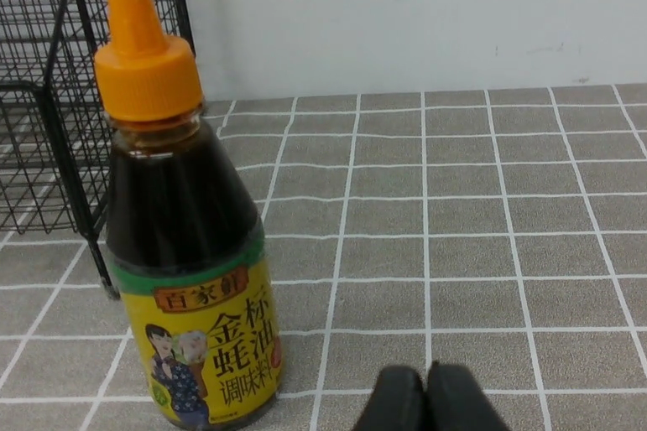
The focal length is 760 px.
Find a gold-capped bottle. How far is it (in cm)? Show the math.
Position in the image: (184, 218)
Endpoints: (107, 209), (243, 185)
Apparent span = √((243 − 107)² + (209 − 185)²) = 138 px
Physical span ≈ 4.8 cm
Depth = focal length × physical span / apparent span = 760 × 4.8 / 138 = 26.4 cm
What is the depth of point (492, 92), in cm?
59.7
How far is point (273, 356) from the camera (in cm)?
32.5
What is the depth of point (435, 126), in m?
0.55
